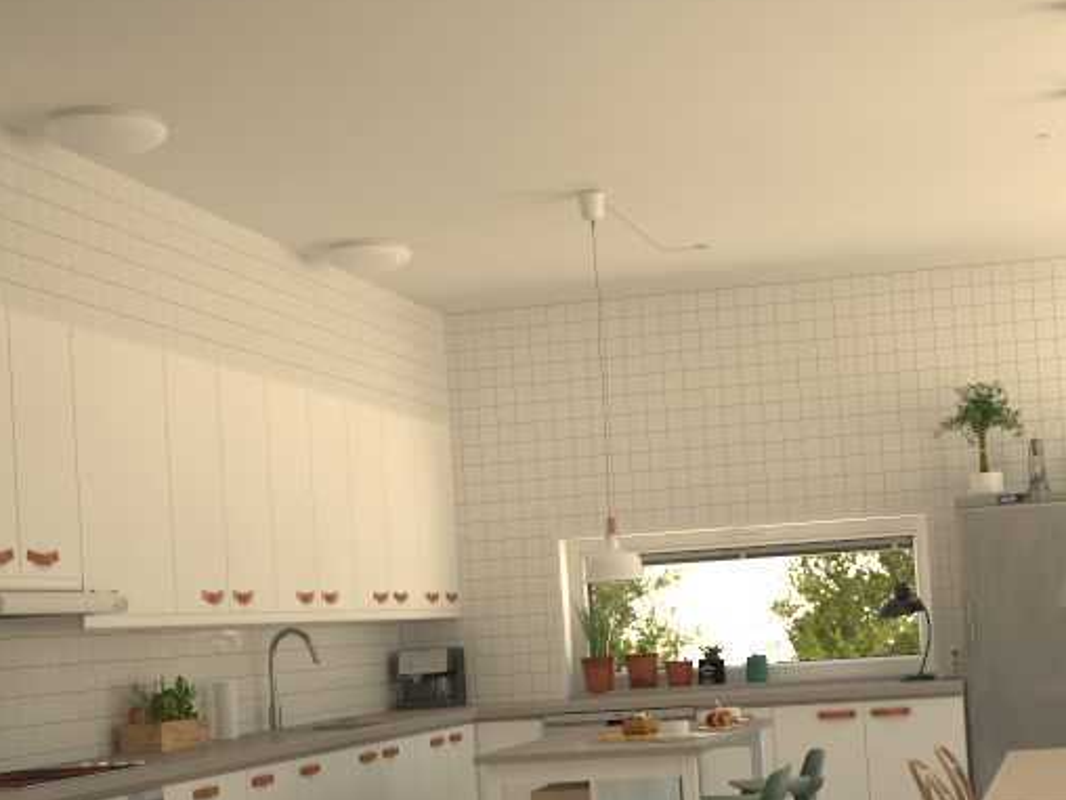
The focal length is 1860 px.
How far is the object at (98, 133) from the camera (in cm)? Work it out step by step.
Edge pixels: (44, 133), (167, 133)
True size ~ 37.2 cm
Size in the image = 167 - 44 = 123 px
Distance from the camera = focal length * true size / size in the image = 1860 * 37.2 / 123 = 562.5 cm
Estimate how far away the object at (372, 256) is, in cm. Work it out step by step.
Edge pixels: (323, 256), (411, 256)
True size ~ 36.4 cm
Size in the image = 411 - 323 = 88 px
Distance from the camera = focal length * true size / size in the image = 1860 * 36.4 / 88 = 769.4 cm
